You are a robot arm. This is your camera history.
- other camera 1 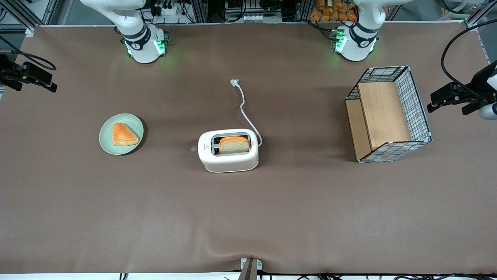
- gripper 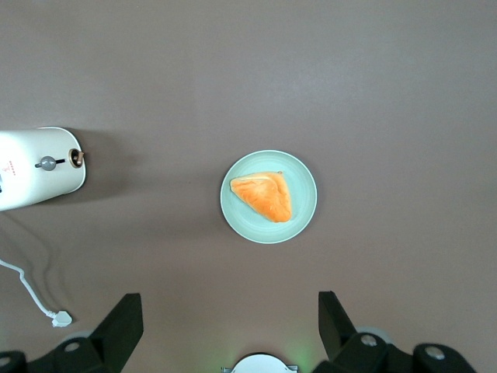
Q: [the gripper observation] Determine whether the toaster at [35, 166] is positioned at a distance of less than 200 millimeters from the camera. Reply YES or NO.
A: NO
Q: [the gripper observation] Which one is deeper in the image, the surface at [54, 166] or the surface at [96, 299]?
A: the surface at [96, 299]
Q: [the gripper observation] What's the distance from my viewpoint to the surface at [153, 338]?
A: 712 millimeters
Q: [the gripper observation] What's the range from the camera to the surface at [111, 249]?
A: 667 millimeters
